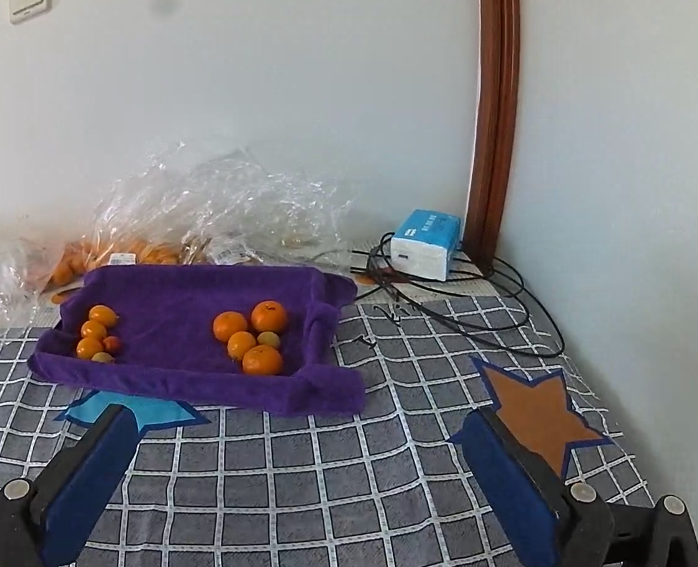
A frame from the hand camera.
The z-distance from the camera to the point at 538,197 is 56.1 cm.
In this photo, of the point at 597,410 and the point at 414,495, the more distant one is the point at 597,410.
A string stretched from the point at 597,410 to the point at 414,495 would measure 26.5 cm.
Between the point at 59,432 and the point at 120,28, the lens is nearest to the point at 59,432.
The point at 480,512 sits 25.7 cm from the camera.
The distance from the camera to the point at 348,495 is 27.8 cm.
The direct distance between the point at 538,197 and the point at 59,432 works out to 72.1 cm.
